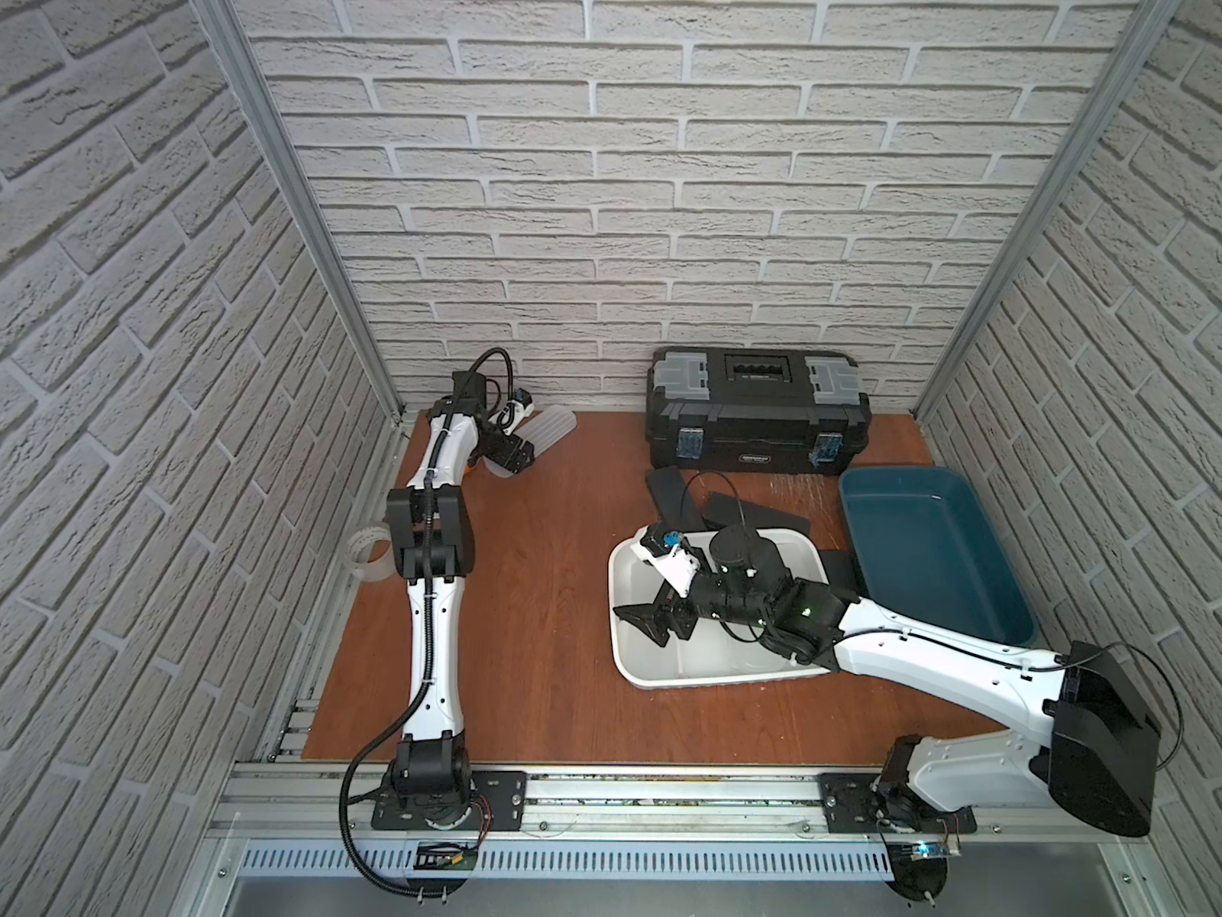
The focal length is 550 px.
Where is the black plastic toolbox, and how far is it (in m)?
(710, 408), 0.998 m
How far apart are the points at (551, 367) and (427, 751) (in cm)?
77.0
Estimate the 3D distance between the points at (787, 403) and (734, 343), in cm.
21.2
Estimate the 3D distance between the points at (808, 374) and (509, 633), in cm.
71.6
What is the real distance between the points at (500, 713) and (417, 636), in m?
0.224
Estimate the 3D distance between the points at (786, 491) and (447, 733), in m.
0.734
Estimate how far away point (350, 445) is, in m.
1.095
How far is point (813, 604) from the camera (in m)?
0.588
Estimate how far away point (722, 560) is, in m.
0.589
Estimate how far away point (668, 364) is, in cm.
107.4
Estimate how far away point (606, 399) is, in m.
1.251
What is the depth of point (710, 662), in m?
0.863
